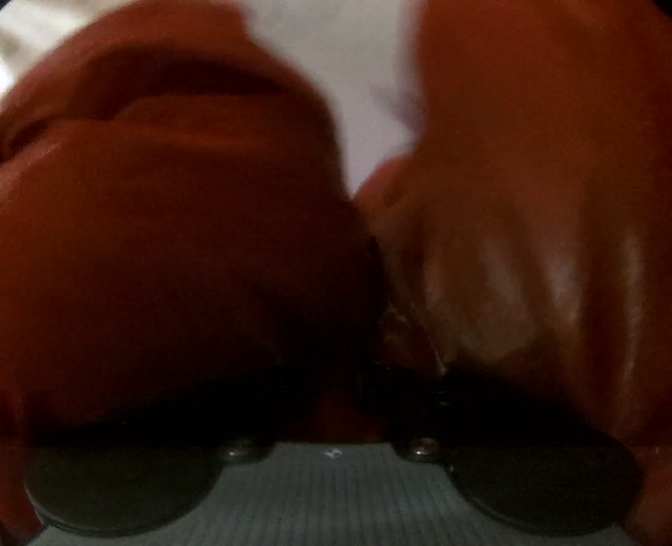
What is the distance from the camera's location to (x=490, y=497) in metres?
0.04

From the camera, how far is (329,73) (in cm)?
34.4

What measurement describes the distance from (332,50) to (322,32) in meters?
0.03

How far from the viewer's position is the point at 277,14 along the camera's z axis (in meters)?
0.28

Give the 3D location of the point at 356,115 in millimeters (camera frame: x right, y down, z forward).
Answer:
(31, -227, 388)

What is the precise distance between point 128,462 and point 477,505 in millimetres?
66

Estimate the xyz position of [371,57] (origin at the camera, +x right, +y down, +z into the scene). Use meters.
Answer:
(0.045, -0.270, 0.309)

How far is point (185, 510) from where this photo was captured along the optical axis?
0.04m

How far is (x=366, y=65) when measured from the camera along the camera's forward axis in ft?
1.05

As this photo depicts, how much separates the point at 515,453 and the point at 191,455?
0.07 meters

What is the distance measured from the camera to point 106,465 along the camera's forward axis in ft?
0.14

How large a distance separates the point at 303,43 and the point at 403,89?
0.457 ft

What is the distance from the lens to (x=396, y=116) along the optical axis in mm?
374

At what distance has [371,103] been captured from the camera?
0.37m

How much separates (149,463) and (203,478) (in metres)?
0.01

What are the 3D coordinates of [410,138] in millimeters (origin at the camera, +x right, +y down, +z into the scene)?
(105, -196, 394)

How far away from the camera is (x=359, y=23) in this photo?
0.28m
